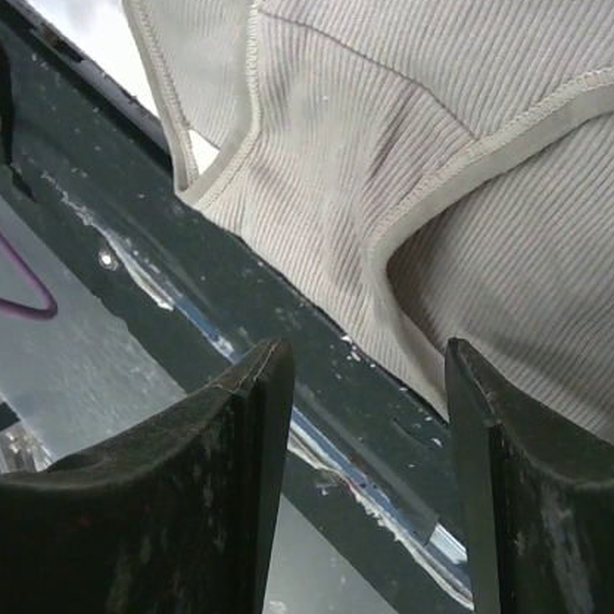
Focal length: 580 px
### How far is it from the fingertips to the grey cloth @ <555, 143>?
6.8 cm

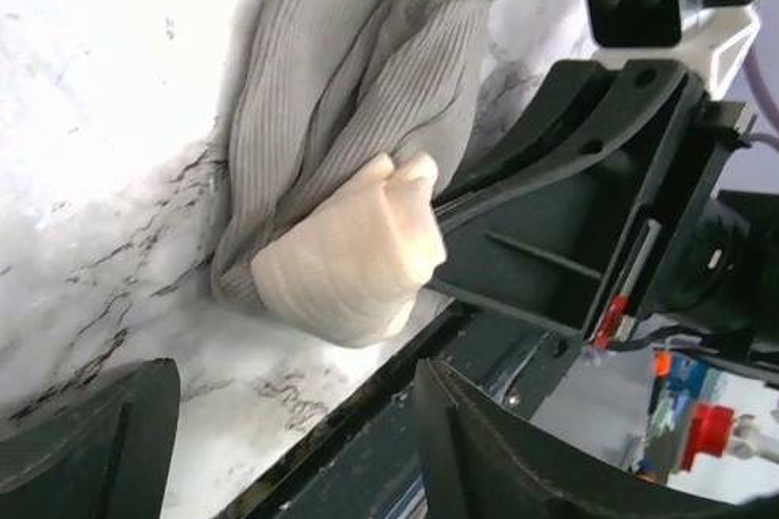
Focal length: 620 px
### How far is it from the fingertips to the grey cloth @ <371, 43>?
9.8 cm

